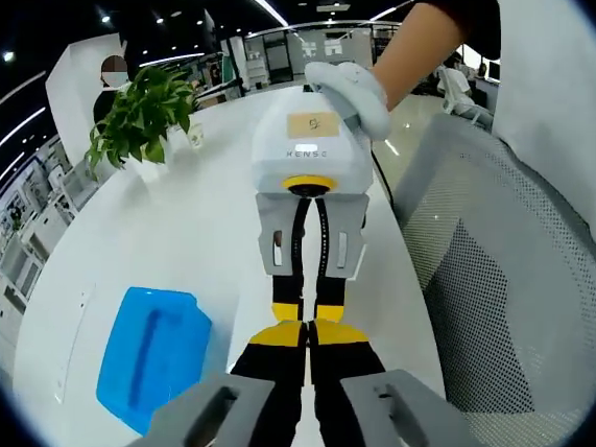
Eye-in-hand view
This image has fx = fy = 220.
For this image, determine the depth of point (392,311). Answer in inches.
8.0 inches

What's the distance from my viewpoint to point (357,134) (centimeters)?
11.1 centimeters

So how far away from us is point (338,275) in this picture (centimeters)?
15.6 centimeters

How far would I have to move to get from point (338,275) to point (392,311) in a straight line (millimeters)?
100 millimeters

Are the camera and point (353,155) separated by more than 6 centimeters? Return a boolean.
true

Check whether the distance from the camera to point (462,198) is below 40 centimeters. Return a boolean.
true

